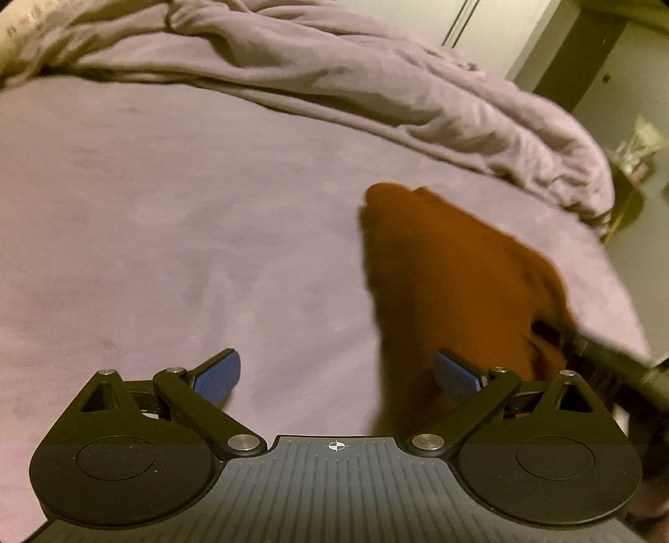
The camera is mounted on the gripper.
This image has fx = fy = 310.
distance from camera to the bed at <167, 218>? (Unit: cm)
The depth is 22.3cm.

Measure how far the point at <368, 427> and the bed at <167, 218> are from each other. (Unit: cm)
Close to 21.5cm.

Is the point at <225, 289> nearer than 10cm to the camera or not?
No

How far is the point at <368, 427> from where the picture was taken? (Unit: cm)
Close to 17.4cm.

